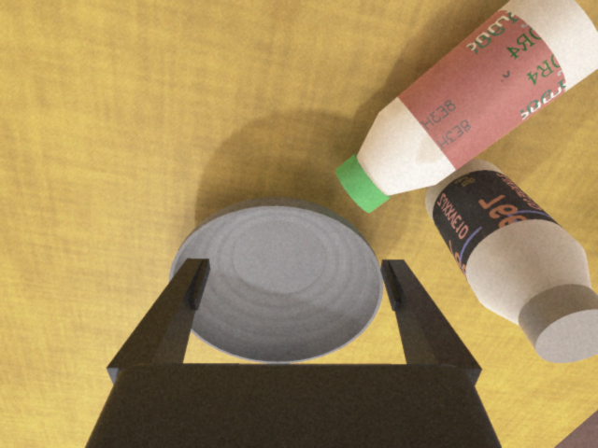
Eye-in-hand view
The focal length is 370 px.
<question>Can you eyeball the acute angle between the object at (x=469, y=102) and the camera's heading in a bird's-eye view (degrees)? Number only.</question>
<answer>48</answer>
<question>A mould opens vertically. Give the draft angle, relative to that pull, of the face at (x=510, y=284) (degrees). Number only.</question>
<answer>26</answer>
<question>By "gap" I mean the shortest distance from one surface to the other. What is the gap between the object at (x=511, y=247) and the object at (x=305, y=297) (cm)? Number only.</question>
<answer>3.8</answer>
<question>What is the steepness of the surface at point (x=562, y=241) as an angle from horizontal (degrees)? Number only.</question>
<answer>64</answer>
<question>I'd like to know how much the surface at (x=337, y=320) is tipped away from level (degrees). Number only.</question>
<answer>55</answer>
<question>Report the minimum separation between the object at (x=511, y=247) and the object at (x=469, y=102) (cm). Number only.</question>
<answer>1.5</answer>
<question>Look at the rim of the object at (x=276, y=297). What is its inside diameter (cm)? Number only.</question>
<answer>12.4</answer>
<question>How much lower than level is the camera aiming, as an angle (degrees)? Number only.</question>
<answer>57</answer>
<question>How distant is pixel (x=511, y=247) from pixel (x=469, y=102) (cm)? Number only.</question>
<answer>6.3</answer>
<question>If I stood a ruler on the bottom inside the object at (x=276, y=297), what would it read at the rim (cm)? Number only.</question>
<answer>3.5</answer>
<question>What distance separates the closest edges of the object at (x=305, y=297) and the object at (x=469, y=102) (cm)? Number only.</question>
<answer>1.2</answer>
